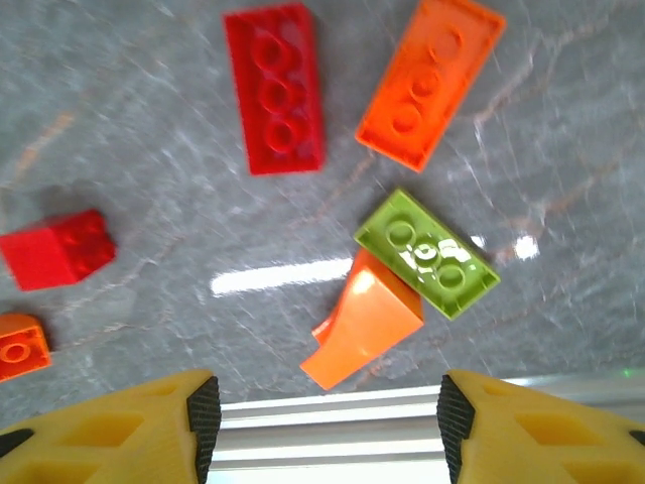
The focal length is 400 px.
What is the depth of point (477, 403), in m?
0.072
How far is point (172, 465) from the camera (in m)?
0.067
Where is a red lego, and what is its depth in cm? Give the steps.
Pixel: (272, 45)
Opposite edges: (238, 96), (317, 85)
Size in pixels = √((317 - 238)² + (96 - 85)²) = 80 px
Actual size ≈ 3.2 cm
Distance = focal length × actual size / size in pixels = 400 × 3.2 / 80 = 16.0 cm
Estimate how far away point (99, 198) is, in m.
0.216
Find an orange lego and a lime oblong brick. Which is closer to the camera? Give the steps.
Orange lego: pixel (448, 40), depth ≈ 15.1 cm
Lime oblong brick: pixel (401, 234), depth ≈ 18.4 cm
Compare the depths: 15.1 < 18.4
Closer: orange lego
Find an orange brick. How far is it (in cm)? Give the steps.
Pixel: (23, 345)
Opposite edges: (25, 315), (25, 373)
Size in pixels = 373 - 315 = 58 px
Actual size ≈ 3.7 cm
Distance = focal length × actual size / size in pixels = 400 × 3.7 / 58 = 25.5 cm
